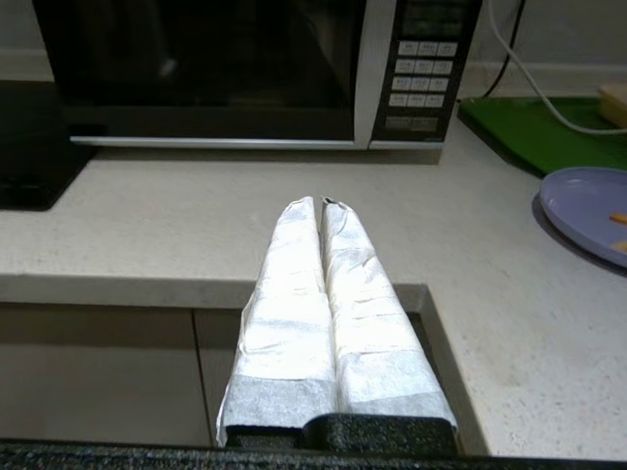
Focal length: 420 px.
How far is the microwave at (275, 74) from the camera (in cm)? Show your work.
Actual size ~ 47.2 cm
Edge pixels: (53, 74), (461, 74)
Size in the image = 461 - 53 = 408 px
Distance from the camera = focal length * actual size / size in the image = 420 * 47.2 / 408 = 48.6 cm
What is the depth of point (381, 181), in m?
0.53
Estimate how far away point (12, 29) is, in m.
0.80
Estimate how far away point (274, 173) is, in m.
0.54
